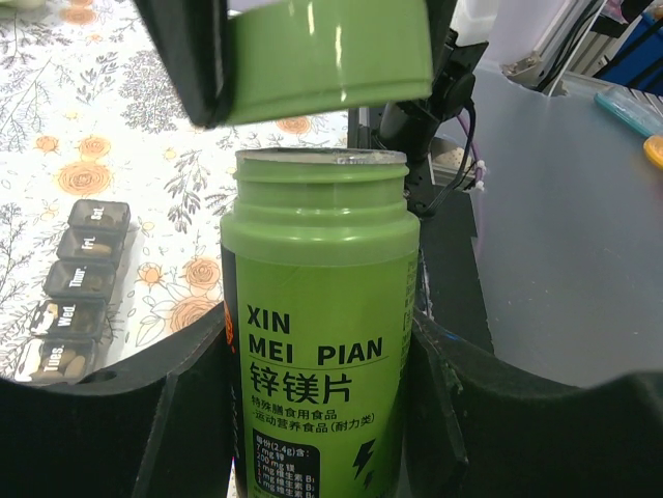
So is the surface at (622, 58) further from the camera than 0.79 m, would you say? Answer: yes
Depth to the surface at (333, 465), please. Answer in meters. Answer: about 0.095 m
how far is the surface at (502, 200) from the surface at (212, 216) in real life
Answer in meters. Answer: about 0.321 m
What is the distance between the camera and the surface at (250, 415) in meters? Answer: about 0.097 m
